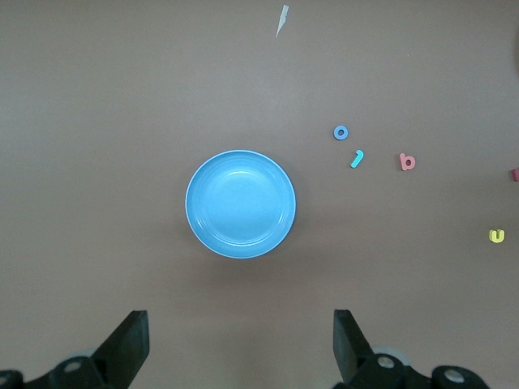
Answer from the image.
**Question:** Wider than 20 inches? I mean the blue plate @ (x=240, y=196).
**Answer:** no

